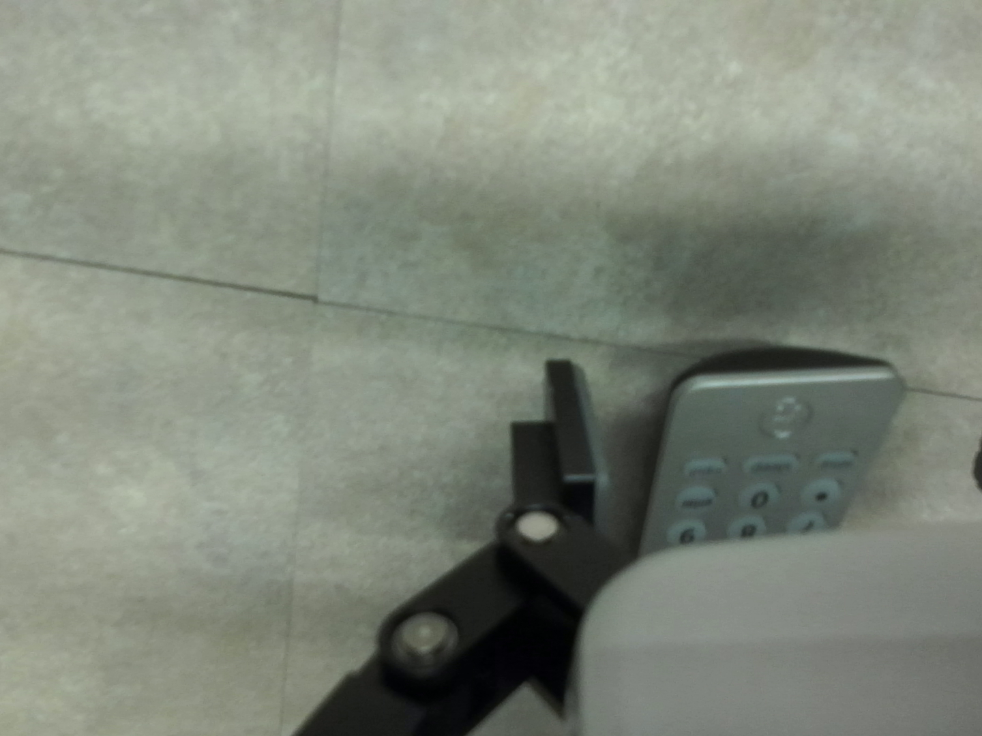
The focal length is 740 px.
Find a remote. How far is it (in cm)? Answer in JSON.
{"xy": [779, 409], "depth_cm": 15.3}
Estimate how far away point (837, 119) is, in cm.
14.4
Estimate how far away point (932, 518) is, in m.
0.223
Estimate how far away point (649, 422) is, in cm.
18.9
